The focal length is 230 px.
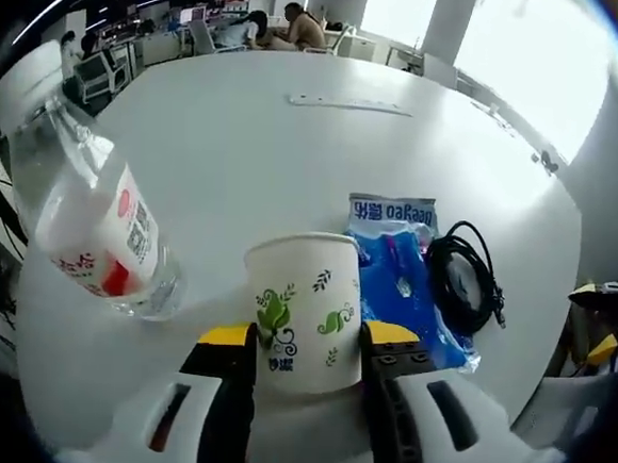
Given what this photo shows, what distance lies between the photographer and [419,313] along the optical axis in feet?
0.474

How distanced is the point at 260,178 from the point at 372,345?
195mm

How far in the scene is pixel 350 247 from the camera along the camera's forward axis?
11.6cm

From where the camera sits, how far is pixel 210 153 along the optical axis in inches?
9.52

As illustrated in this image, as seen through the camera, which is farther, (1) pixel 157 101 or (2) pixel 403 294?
(1) pixel 157 101

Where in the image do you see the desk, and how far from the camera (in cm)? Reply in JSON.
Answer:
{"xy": [281, 153], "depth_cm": 25.8}

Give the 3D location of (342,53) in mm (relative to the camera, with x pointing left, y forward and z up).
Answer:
(-475, 2413, 2508)

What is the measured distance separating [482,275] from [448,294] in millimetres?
78

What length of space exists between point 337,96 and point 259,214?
1.154 ft

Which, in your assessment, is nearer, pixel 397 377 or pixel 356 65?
pixel 397 377

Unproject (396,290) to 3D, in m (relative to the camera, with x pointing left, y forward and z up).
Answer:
(-0.064, 0.151, -0.043)

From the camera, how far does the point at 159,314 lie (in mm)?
121

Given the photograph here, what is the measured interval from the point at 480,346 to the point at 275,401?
0.192 m

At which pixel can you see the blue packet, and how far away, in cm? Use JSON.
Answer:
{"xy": [404, 281], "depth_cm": 15.5}

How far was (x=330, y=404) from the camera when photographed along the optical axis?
118 mm

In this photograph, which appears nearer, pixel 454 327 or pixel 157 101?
pixel 454 327

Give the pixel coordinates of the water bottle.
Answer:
(84, 217)

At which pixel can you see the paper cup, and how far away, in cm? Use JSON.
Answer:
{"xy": [303, 313], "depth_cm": 9.5}

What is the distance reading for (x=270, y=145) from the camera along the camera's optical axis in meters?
0.266

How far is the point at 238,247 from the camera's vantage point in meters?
0.178

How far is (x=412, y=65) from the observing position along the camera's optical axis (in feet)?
6.846
